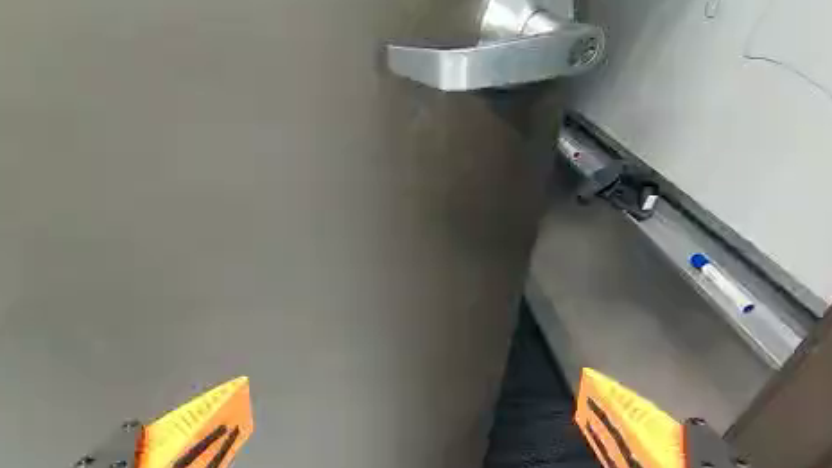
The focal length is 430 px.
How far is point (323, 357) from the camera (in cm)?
42.5
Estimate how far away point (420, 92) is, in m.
0.30
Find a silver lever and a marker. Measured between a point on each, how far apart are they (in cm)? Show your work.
Silver lever: pixel (529, 43), depth ~ 25.1 cm
Marker: pixel (702, 262), depth ~ 65.4 cm
Offset in the image plane ~ 39.2 cm
Depth offset = 65.4 - 25.1 = 40.3 cm
Total distance = sqrt(offset in the image plane**2 + depth offset**2) = sqrt(39.2**2 + 40.3**2) = 56.2 cm
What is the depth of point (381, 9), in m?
0.26
